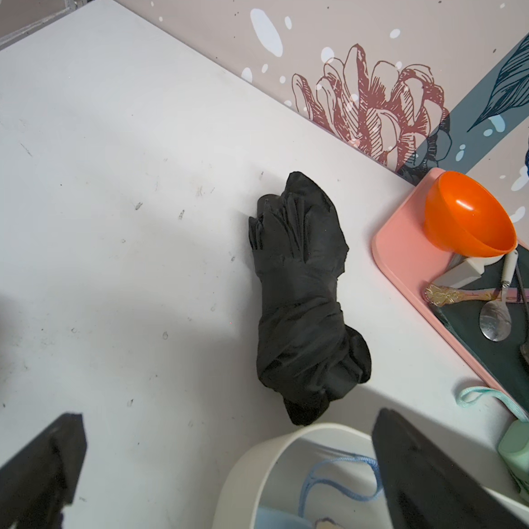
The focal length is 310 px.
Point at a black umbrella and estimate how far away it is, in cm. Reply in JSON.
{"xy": [312, 352], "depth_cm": 20.6}
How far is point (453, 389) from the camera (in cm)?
30.5
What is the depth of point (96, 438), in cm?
19.0
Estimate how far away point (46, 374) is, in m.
0.197
